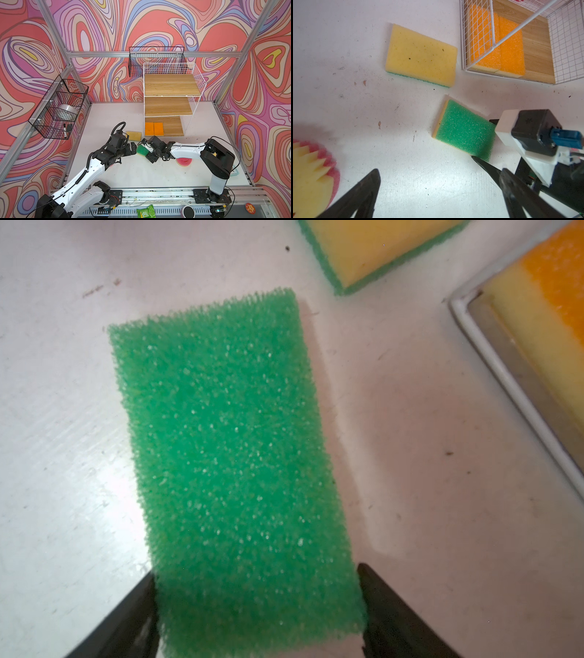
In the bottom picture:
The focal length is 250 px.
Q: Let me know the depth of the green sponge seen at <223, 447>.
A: ~80 mm
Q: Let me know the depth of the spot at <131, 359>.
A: ~78 mm
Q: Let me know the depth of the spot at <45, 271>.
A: ~92 mm
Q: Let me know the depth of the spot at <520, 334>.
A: ~108 mm
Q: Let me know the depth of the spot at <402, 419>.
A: ~114 mm
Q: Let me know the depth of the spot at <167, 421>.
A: ~78 mm
